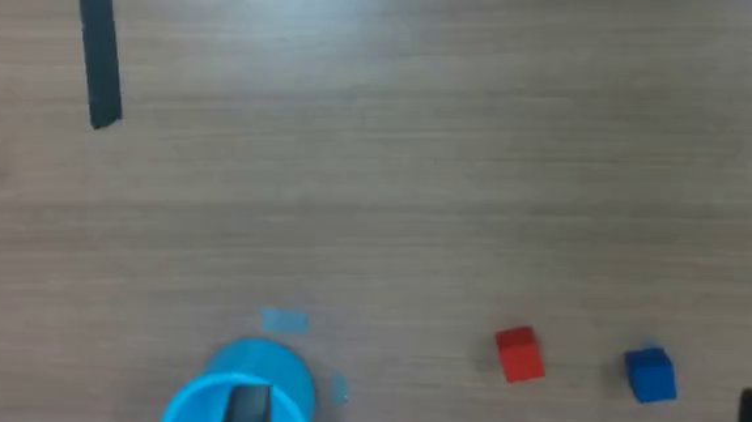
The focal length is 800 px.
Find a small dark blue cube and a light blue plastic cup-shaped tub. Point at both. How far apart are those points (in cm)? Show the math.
Small dark blue cube: at (651, 374), depth: about 52.6 cm
Light blue plastic cup-shaped tub: at (253, 361), depth: about 53.7 cm
Difference across the image: about 26.1 cm
Depth difference = 53.7 - 52.6 = 1.1 cm
Distance = sqrt(difference across the image^2 + depth difference^2) = sqrt(26.1^2 + 1.1^2) = 26.1 cm
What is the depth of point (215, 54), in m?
0.55
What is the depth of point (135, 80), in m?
0.56
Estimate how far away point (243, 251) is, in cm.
57.1
